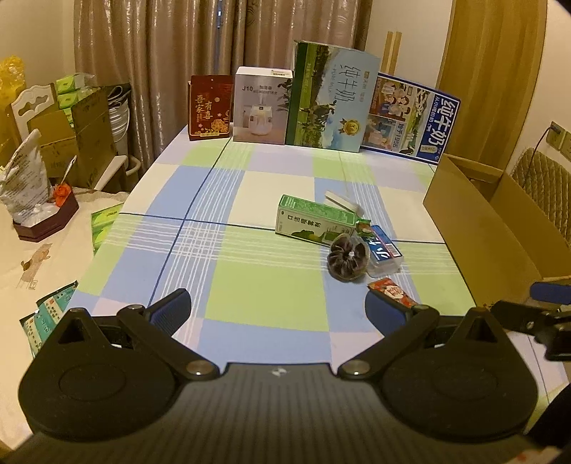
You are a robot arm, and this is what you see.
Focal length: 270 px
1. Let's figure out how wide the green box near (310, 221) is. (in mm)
~60 mm
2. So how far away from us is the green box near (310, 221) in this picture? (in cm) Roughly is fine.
~38 cm
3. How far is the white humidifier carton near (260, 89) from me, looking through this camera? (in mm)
~563 mm
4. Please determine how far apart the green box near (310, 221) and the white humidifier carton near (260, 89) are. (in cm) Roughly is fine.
~37 cm
